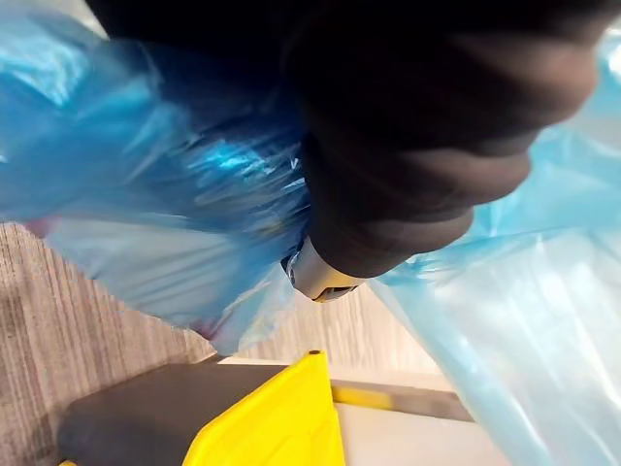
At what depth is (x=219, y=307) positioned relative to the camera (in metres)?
0.143

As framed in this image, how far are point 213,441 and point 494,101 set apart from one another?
401mm

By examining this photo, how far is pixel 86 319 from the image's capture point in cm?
58.4

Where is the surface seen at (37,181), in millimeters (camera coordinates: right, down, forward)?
(-91, -20, 94)

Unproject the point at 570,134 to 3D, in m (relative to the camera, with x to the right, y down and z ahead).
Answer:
(0.151, -0.065, 0.174)

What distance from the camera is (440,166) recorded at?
0.164 feet

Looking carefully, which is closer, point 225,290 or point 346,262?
point 346,262

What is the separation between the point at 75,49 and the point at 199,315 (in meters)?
0.112

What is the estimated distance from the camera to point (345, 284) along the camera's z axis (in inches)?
4.32

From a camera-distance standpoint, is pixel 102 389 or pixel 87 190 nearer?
pixel 87 190

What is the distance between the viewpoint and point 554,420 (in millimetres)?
124

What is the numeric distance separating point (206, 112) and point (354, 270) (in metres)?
0.064

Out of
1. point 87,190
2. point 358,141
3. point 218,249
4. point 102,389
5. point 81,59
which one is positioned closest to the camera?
point 358,141

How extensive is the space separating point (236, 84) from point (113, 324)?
28.09 inches

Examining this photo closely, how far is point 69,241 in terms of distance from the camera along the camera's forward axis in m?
0.121

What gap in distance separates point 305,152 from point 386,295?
0.095 m

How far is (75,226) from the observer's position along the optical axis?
11.2cm

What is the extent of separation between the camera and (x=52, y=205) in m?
0.103

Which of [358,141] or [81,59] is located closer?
[358,141]

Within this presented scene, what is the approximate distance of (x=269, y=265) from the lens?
0.131 m

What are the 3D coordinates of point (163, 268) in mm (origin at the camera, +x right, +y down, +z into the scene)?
(-64, 11, 122)

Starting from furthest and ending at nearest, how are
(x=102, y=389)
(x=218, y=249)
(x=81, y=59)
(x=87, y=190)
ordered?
(x=102, y=389) > (x=218, y=249) > (x=87, y=190) > (x=81, y=59)

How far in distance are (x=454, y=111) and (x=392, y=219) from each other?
1.12 inches
